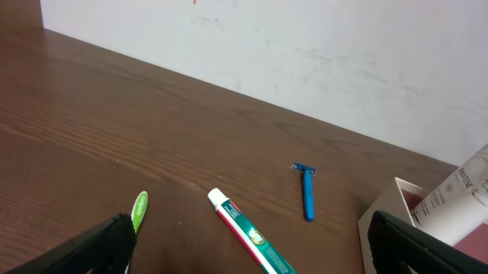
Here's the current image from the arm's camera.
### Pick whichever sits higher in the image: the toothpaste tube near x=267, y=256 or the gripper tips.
the gripper tips

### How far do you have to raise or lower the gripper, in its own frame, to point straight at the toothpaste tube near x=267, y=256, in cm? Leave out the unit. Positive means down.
14.9

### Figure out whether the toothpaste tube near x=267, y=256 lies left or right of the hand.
right

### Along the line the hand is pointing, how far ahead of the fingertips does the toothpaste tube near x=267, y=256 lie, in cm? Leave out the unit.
10.4

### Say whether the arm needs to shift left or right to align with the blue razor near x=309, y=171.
right

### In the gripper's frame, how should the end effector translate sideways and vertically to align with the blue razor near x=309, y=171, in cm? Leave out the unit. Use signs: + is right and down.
[10.0, 14.9]

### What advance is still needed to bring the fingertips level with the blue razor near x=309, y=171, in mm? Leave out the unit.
259

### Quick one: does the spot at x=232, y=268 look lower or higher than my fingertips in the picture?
lower

